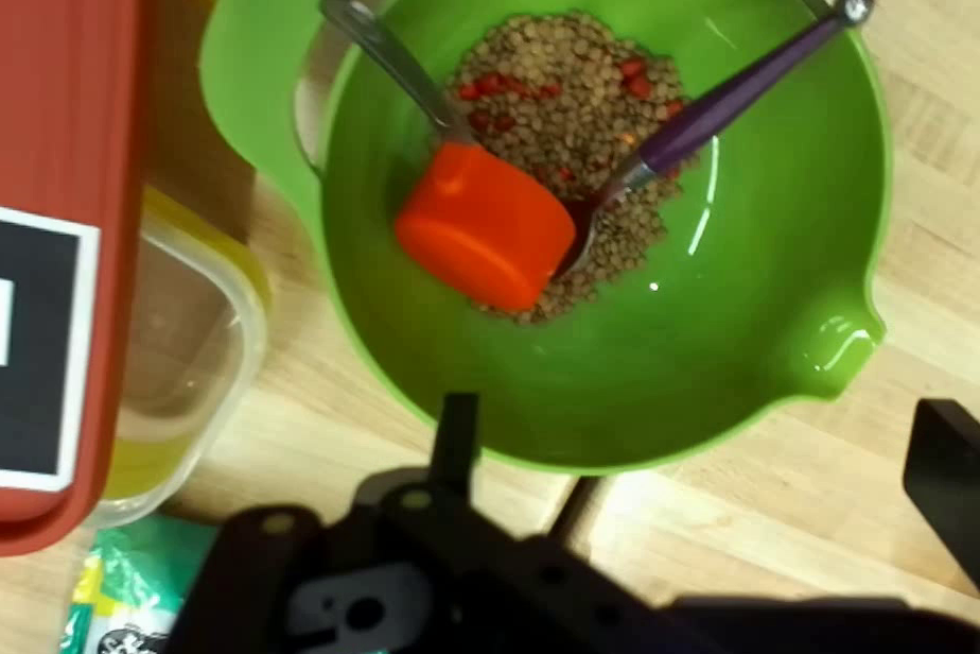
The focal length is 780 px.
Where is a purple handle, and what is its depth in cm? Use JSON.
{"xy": [713, 110], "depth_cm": 26.0}
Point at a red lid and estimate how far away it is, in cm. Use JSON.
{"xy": [16, 34], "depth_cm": 22.3}
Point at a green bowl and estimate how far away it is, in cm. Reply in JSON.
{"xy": [737, 328], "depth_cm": 31.5}
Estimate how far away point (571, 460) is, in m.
0.277
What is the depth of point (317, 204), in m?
0.238
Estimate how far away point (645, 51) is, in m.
0.305
